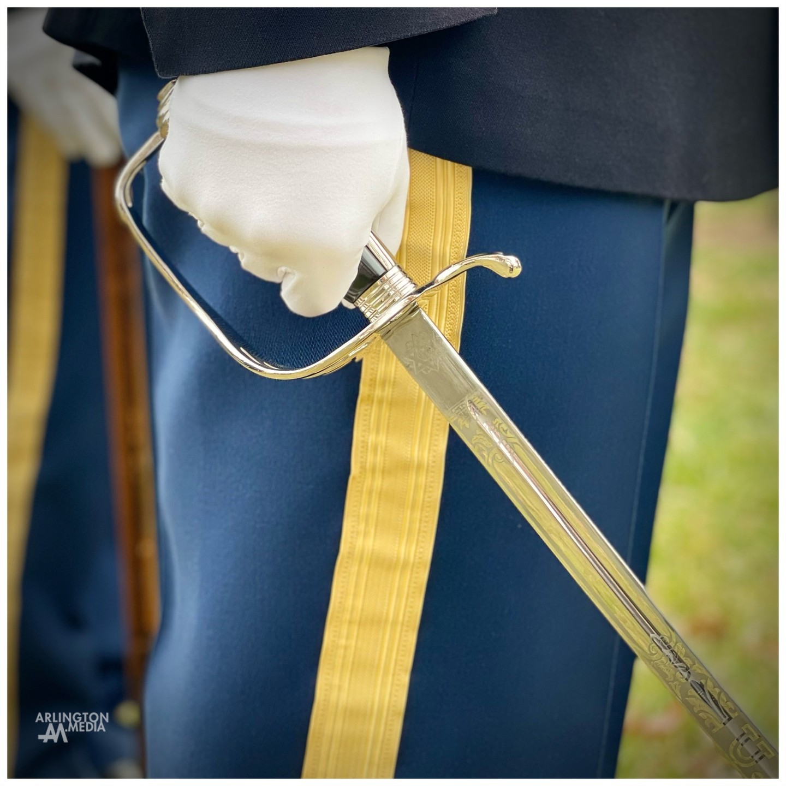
Edge to edge, how wide is the white glove at (x=293, y=167) in inches? Answer: It measures about 4.2 in.
Tell me how far into the scene the white glove at (x=293, y=167) sits, measured from the camera. Measure in inches. Answer: Depth: 18.8 in.
Quick one: depth of the dark navy uniform jacket in inches? Answer: Approximately 20.2 in.
